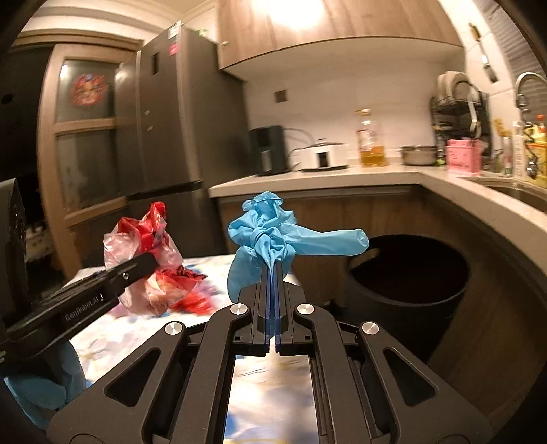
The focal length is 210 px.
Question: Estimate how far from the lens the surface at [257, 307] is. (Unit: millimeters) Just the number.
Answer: 87

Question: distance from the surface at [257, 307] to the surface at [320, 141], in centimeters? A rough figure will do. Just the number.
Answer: 117

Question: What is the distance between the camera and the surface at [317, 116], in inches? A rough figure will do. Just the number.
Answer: 49

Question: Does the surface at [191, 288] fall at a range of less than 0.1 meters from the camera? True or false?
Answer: false

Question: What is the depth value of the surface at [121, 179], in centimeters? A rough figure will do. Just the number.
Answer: 114

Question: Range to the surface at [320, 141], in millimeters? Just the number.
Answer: 1119

